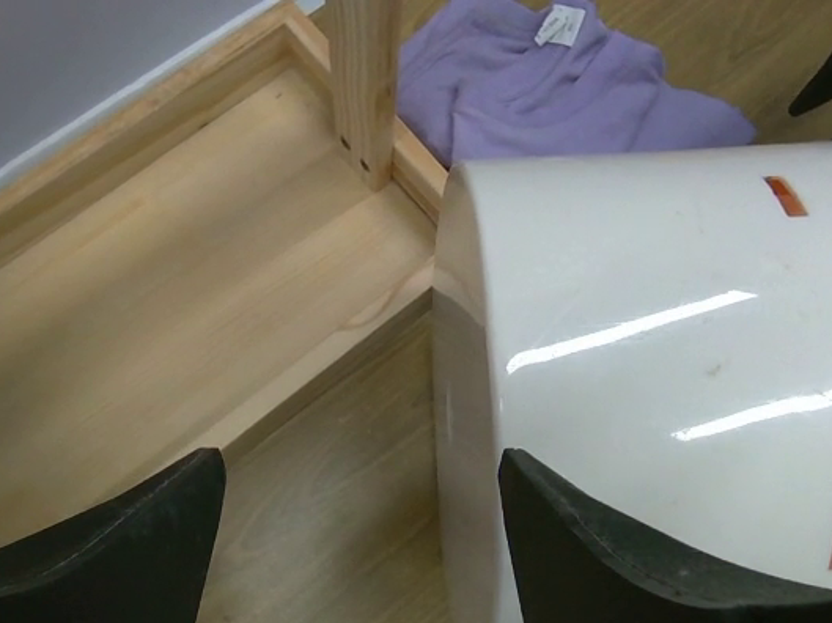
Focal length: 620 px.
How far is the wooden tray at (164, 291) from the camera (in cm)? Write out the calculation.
Actual size ≈ 23.9 cm
Edges: (75, 144), (269, 430)
Size in pixels = √((269 - 75)² + (430 - 144)²) = 346 px
Depth = focal length · actual size / size in pixels = 620 · 23.9 / 346 = 42.8 cm
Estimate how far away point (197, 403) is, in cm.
43.2
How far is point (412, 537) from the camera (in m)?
0.421
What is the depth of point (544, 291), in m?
0.194
